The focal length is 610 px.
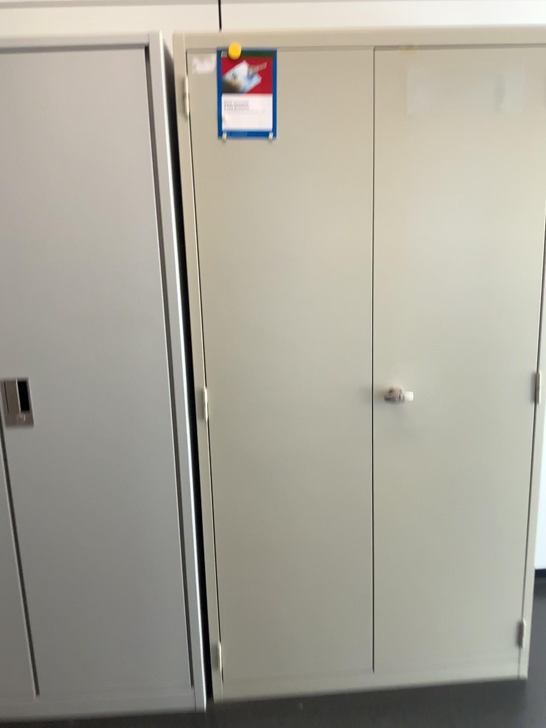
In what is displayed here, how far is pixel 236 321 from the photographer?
64.7 inches

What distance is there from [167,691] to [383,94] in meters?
1.80

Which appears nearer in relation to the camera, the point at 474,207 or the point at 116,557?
the point at 474,207

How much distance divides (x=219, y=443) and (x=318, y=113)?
0.92m

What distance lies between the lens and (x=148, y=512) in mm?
1713

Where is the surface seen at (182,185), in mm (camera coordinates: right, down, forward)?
(-236, -454, 1556)

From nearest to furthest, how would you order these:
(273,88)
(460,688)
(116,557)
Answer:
(273,88), (116,557), (460,688)

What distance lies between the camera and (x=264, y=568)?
180 centimetres

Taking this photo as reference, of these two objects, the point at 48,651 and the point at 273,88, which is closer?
the point at 273,88

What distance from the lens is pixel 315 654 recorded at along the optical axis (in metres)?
1.88

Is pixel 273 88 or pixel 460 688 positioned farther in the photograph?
pixel 460 688

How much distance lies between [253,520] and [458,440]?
2.09 feet

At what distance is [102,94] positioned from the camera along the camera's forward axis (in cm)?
148

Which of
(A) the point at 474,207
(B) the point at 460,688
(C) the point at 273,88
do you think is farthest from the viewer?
(B) the point at 460,688

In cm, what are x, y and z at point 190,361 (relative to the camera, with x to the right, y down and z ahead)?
(-23, 0, 166)

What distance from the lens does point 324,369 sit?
1.69 metres

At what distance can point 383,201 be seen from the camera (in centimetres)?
160

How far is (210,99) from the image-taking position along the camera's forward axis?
4.99 feet

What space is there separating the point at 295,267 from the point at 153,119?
510 millimetres

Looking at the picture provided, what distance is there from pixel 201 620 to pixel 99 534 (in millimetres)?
407

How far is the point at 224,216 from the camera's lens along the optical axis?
62.3 inches

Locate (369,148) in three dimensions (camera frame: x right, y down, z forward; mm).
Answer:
(248, -555, 1572)

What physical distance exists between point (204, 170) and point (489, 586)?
4.85ft
